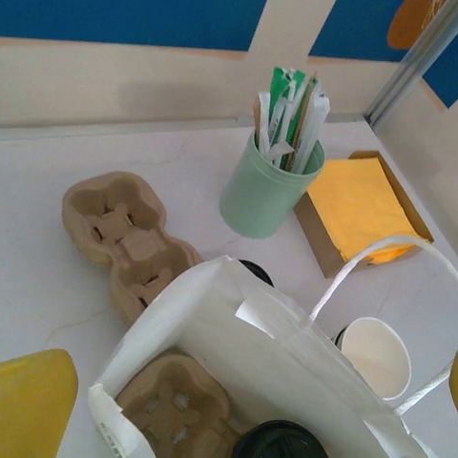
In the gripper frame, how far must I translate up or down so I'm aligned with the black lid at (278, 438)? Give it in inches. Just the number. Count up as positive.
Answer:
-8.6
Along the tool's pointing axis, how far past the tip is the black lid at (278, 438)? Give it in inches. Just the number.
Answer:
5.3
How far should you strafe to line up with the black lid at (278, 438)? Give it in inches. Just the number. Use signs: + is right.
Answer:
0.6
